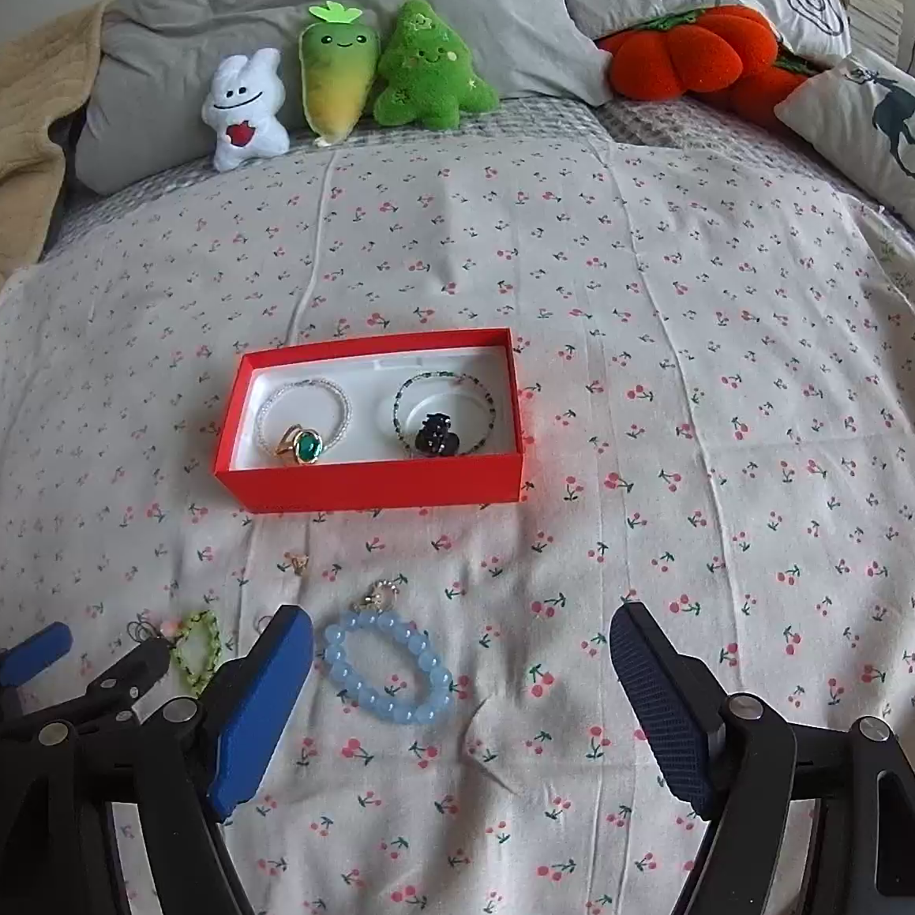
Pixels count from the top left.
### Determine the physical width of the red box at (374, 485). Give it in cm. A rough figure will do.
11 centimeters

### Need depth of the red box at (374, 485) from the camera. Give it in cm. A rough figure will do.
27 centimeters

